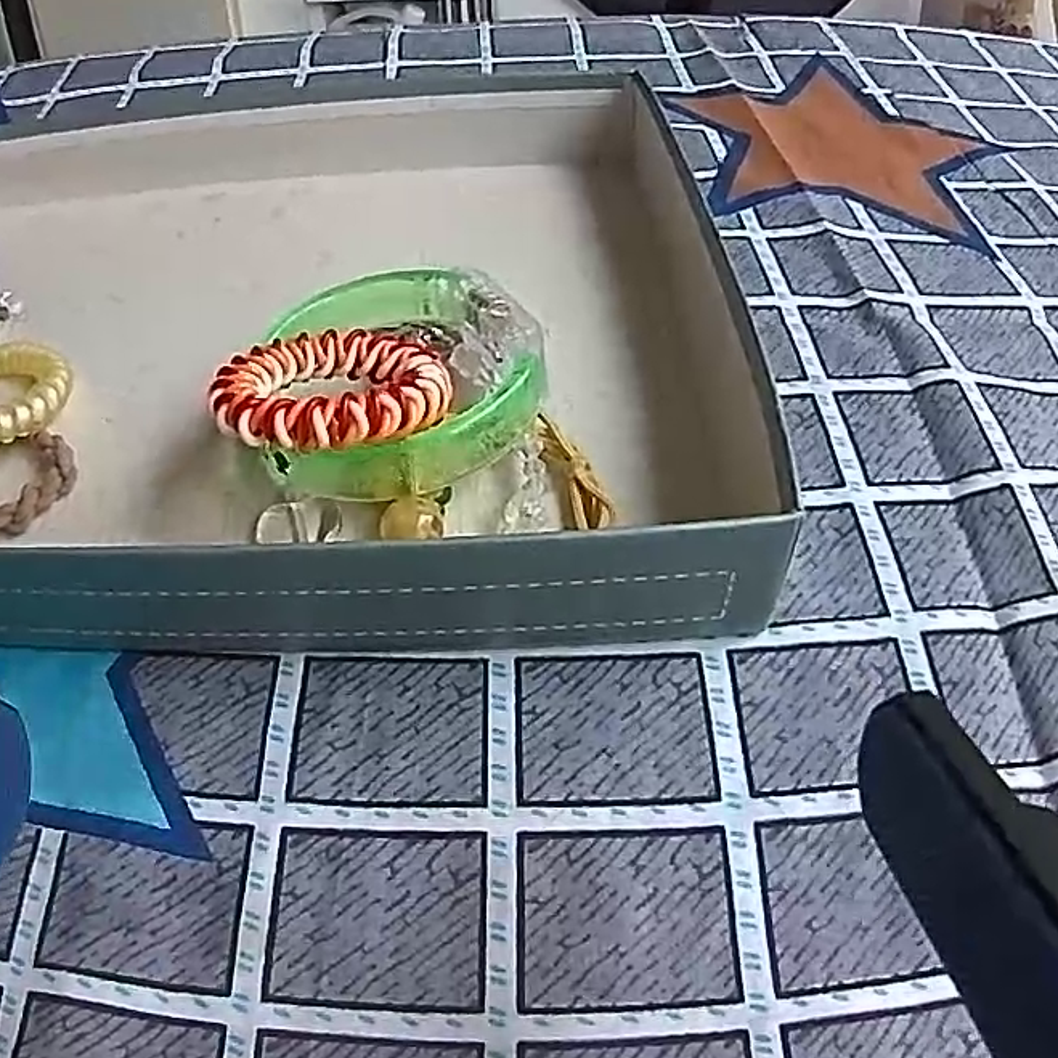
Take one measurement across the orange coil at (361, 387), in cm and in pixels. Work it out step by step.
Real span ≈ 5.4 cm
Edges: (208, 401), (452, 379)
Apparent span = √((452 - 208)² + (401 - 379)²) = 245 px
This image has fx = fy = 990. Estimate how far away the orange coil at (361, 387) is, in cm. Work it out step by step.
Distance = focal length × real span / apparent span = 990 × 5.4 / 245 = 21.8 cm
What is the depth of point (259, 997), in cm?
14.7
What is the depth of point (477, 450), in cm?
21.8
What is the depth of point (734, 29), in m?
0.450
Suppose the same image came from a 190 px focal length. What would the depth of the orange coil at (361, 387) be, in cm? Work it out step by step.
Distance = focal length × real span / apparent span = 190 × 5.4 / 245 = 4.2 cm
